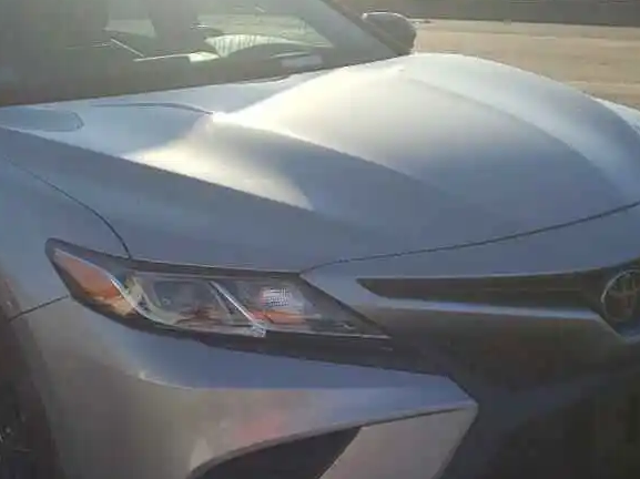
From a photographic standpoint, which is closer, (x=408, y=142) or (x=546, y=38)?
(x=408, y=142)

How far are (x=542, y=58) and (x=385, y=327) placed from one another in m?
13.8

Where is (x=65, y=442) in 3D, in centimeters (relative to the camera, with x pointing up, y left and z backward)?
(-43, 53, -237)

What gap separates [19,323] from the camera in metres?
2.44

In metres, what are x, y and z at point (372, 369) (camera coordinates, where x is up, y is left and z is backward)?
(-0.24, -0.09, -2.13)

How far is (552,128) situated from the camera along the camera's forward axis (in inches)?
113

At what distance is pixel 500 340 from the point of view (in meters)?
2.19

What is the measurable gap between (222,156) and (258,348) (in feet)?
1.94

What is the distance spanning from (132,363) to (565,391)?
821 mm

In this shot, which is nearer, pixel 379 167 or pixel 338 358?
pixel 338 358

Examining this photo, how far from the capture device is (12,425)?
264cm

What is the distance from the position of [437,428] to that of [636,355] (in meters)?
0.47

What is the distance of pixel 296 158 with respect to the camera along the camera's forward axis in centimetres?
258

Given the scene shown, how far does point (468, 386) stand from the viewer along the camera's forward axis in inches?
84.2

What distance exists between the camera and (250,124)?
9.21 feet

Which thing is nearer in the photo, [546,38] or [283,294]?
[283,294]

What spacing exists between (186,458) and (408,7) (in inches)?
1062

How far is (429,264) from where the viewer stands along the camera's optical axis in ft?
7.30

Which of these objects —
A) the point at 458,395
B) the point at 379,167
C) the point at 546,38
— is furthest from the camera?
the point at 546,38

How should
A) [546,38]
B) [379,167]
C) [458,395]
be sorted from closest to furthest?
[458,395] → [379,167] → [546,38]

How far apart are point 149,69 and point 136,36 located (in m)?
0.37

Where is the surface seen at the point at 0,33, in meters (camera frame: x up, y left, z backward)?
(0.61, 0.94, -3.34)

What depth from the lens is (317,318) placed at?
7.14 ft
